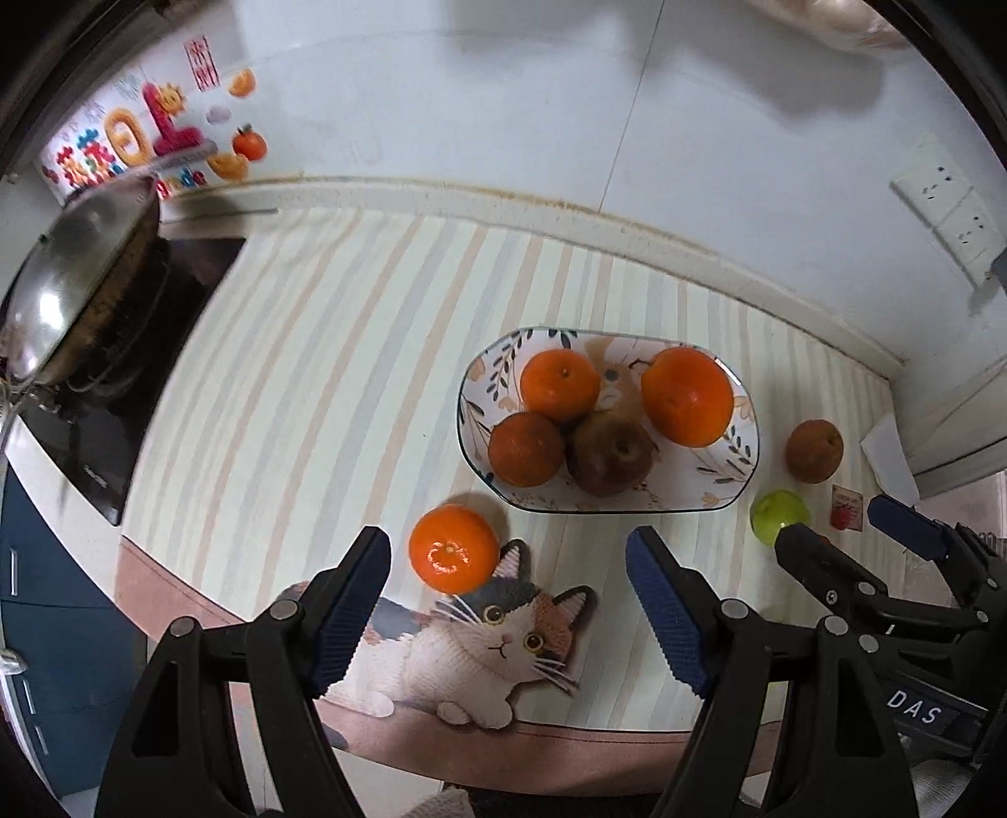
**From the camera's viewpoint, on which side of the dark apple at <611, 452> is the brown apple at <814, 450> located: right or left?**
right

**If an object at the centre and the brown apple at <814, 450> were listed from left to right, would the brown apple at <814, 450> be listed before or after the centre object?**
after

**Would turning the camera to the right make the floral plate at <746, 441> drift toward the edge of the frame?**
no

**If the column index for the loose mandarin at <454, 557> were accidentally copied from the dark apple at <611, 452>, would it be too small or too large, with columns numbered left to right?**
too large

